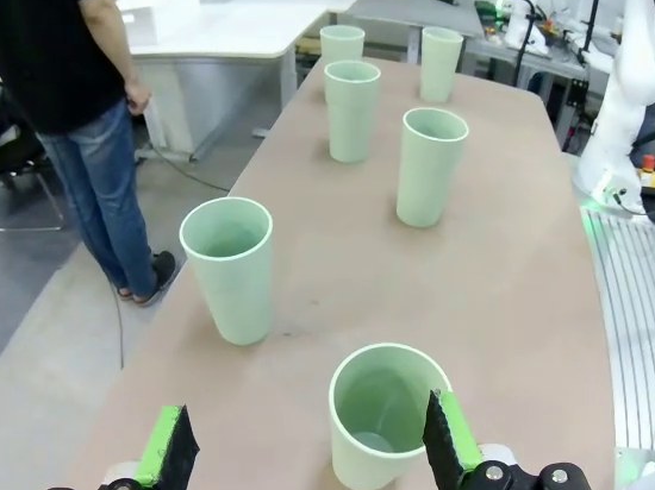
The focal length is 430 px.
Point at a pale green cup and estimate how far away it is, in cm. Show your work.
Position in the image: (226, 231)
Edges: (194, 271), (270, 271)
Size in pixels = 270 − 194 = 76 px
True size ≈ 7.4 cm
Distance = focal length × true size / size in pixels = 430 × 7.4 / 76 = 41.9 cm
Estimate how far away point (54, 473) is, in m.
1.262
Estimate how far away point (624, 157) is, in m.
0.764
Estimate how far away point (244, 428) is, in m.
0.435
